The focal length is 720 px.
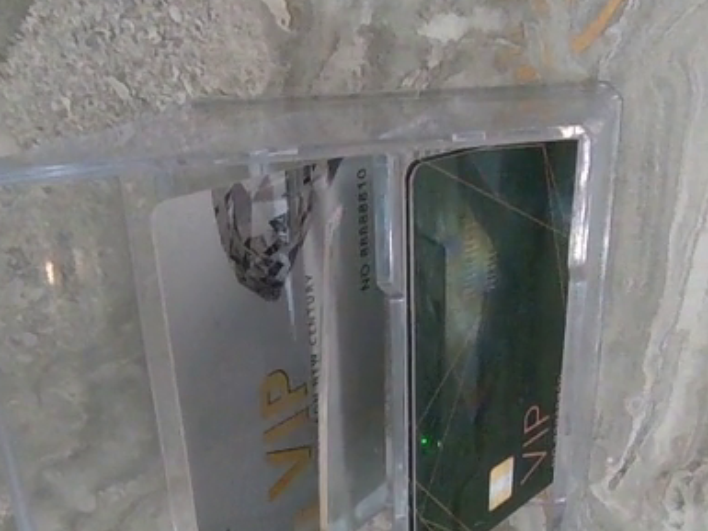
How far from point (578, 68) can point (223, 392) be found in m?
0.10

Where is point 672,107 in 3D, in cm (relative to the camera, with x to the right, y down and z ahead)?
(6.7, -3.3, 15.9)

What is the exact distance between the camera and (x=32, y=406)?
0.19 meters

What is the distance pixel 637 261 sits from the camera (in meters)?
0.17

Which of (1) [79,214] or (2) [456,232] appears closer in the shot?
(2) [456,232]

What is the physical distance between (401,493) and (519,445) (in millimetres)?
34

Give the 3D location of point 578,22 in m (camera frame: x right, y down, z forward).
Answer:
(0.046, -0.050, 0.154)

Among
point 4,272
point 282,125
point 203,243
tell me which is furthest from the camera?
point 4,272

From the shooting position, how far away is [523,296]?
14.5cm

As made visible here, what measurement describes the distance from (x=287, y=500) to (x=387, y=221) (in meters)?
0.06

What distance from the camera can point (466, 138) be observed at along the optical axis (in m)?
0.12

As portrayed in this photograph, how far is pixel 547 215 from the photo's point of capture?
0.14 metres

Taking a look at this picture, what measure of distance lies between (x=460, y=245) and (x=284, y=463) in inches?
2.09

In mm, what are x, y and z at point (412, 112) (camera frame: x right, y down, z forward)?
(12, -32, 155)

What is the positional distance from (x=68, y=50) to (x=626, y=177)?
0.13 m

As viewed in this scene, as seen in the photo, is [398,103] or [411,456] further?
[398,103]

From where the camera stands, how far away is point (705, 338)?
0.18 metres

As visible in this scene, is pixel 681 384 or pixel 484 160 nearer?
pixel 484 160

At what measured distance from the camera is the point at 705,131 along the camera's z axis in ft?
0.53

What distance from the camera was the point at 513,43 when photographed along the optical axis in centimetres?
15.6

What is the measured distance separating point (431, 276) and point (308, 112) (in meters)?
0.05

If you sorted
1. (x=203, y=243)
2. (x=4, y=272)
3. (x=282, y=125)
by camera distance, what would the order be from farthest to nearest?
1. (x=4, y=272)
2. (x=282, y=125)
3. (x=203, y=243)

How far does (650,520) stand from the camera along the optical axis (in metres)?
0.19
